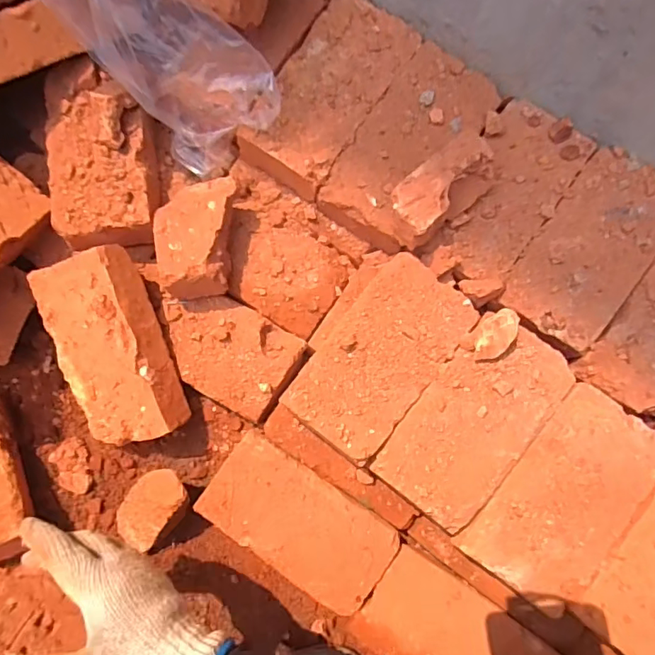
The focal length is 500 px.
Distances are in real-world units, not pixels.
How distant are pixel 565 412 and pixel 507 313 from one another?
0.115 metres

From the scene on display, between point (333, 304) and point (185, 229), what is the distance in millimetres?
174

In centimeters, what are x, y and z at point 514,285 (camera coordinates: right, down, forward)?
(18.4, -3.6, 52.4)

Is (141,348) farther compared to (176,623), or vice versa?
(141,348)

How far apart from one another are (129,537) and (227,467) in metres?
0.136

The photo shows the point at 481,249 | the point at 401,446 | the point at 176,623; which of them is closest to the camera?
the point at 176,623

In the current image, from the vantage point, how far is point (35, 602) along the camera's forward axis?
1.185ft

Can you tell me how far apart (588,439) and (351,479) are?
0.233m

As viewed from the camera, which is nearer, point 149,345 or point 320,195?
point 149,345

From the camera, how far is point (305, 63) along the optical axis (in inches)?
22.62

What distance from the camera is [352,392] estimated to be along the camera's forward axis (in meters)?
0.475

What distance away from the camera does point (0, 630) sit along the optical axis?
0.337 meters

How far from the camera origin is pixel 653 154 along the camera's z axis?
1.781ft

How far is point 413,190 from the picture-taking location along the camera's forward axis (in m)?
0.489

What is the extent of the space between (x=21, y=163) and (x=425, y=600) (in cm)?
67.9

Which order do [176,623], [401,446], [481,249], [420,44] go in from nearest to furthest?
[176,623] → [401,446] → [481,249] → [420,44]

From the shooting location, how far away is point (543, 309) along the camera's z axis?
51.3 centimetres

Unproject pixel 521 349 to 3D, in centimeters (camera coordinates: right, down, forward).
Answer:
(18.7, 2.7, 50.4)

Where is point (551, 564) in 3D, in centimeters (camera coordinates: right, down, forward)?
(20.7, 22.5, 45.3)

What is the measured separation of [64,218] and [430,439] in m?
0.435

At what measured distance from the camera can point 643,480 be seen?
1.570 feet

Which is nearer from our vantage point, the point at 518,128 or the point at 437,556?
the point at 437,556

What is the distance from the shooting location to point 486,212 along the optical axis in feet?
1.760
